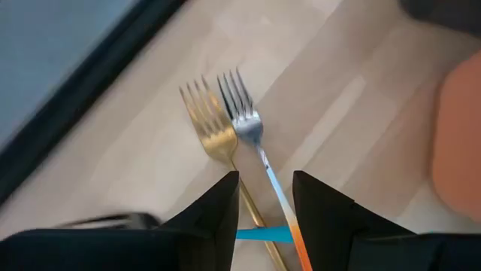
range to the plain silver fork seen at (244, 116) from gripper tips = 0.092 meters
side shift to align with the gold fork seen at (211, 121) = Left: 0.035 meters
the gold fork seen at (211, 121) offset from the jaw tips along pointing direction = 0.088 meters
